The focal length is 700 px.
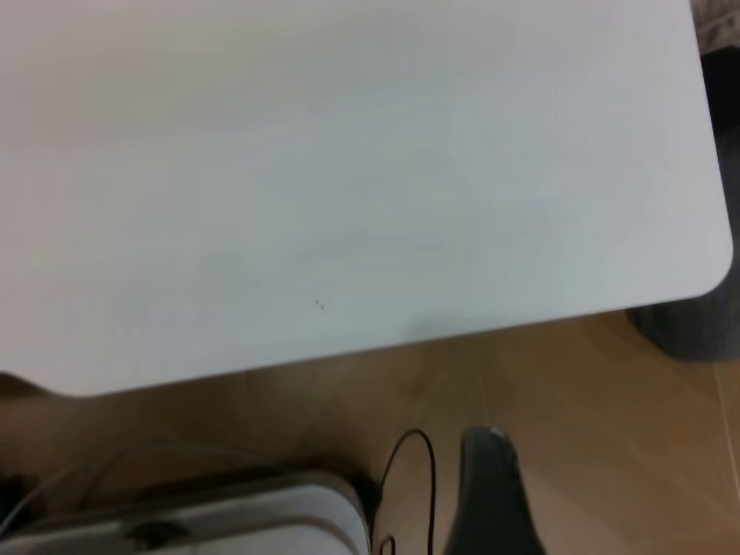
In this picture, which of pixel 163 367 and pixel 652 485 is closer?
pixel 163 367

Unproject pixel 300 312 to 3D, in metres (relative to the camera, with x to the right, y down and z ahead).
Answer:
(-0.038, 0.017, 0.415)

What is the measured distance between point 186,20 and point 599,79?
0.813 feet

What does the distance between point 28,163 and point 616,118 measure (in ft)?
1.141

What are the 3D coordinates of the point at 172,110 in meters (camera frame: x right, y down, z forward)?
(-0.112, -0.102, 0.416)

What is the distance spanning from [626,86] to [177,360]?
12.32 inches

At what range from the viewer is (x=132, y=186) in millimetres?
413

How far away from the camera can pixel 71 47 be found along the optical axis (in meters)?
0.414

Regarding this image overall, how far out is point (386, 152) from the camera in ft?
1.378

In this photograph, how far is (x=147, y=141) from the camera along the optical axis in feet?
1.360

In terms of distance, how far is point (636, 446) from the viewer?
2.002ft

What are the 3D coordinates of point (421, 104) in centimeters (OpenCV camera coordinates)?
(3.4, -10.8, 42.2)

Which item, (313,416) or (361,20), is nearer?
(361,20)

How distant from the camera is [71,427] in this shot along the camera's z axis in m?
0.585

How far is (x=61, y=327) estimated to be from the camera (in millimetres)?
409

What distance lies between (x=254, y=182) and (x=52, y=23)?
14.8 centimetres

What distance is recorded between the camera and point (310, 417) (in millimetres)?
596

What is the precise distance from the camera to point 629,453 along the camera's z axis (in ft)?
2.002

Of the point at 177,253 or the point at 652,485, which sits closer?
the point at 177,253

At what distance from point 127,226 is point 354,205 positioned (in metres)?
0.133

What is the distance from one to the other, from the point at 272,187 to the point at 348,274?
2.70 inches
